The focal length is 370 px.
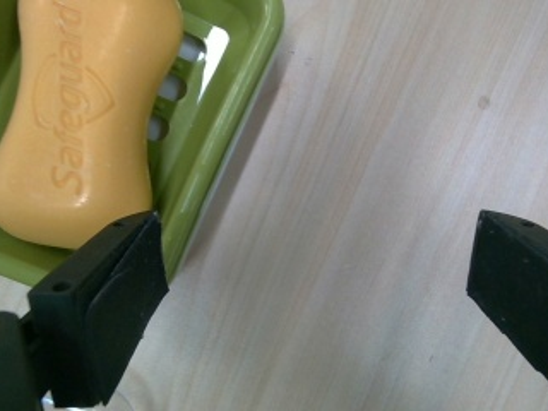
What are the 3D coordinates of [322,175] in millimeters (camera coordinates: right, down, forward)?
(21, -13, 162)

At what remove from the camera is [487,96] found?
0.563ft

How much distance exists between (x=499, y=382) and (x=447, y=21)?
171 mm

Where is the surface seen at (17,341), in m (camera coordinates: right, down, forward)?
(-0.039, 0.021, 0.057)

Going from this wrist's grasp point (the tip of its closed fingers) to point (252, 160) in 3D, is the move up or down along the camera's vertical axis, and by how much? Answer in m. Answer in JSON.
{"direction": "up", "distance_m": 0.027}

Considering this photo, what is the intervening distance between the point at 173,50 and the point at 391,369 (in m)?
0.159

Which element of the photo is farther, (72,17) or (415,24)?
(415,24)

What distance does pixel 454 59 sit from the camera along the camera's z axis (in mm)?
170

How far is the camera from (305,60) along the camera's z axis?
0.161 metres

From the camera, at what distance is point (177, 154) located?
0.479ft

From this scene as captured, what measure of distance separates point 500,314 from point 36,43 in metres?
0.145

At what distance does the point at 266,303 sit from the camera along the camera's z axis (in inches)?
6.30

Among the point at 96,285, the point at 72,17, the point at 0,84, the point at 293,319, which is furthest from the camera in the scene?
the point at 293,319

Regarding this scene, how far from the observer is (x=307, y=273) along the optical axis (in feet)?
0.531

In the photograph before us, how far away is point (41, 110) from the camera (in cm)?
10.9

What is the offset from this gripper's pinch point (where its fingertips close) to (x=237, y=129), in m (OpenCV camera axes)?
(-0.024, -0.033, 0.013)

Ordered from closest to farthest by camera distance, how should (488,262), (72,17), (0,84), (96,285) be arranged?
1. (96,285)
2. (488,262)
3. (72,17)
4. (0,84)

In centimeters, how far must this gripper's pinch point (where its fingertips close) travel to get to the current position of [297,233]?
4.8

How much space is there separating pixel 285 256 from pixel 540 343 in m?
0.100

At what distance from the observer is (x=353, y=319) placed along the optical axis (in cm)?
16.5

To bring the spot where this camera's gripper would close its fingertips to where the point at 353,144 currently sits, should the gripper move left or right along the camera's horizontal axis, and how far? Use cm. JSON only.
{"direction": "right", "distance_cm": 2.4}

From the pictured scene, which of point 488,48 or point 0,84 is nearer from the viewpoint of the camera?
point 0,84

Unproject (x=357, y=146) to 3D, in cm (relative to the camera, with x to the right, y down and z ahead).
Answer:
(3.7, -2.6, 16.4)

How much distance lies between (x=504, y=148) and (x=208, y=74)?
139mm

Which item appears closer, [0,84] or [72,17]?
[72,17]

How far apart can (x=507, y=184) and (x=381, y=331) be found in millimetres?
92

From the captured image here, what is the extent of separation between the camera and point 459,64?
170mm
